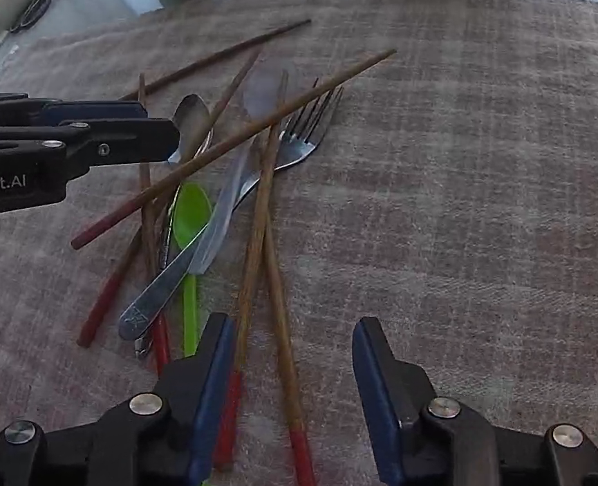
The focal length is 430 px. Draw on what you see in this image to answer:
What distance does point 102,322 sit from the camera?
8.90 inches

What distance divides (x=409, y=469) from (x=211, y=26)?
34.3cm

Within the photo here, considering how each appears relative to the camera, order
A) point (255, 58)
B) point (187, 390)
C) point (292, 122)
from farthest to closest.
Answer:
point (255, 58)
point (292, 122)
point (187, 390)

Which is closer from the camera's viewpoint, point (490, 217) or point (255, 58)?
point (490, 217)

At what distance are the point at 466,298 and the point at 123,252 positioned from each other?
0.629ft

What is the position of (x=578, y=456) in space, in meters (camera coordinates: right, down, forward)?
(0.054, 0.042, 0.062)

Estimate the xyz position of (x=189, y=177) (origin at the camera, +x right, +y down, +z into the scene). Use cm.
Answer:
(-6.6, -3.9, 25.0)

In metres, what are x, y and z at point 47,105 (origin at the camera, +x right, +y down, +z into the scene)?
(-0.115, -0.061, 0.163)

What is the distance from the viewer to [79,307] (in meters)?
0.235

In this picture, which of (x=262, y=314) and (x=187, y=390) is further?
(x=262, y=314)

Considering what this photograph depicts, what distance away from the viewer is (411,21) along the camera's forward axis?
253mm

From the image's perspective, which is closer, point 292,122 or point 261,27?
point 292,122

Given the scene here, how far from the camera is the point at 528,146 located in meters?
0.194

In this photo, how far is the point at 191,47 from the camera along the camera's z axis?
12.24 inches

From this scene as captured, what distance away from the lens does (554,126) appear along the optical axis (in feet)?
0.635

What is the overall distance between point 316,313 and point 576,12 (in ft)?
0.876

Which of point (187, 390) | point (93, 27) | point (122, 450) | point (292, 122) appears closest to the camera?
point (122, 450)

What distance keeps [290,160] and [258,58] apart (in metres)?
0.099

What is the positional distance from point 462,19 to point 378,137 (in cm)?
11.5

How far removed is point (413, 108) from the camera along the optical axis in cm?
22.4

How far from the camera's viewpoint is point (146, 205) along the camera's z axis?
0.233 m

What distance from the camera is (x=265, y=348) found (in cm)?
19.4
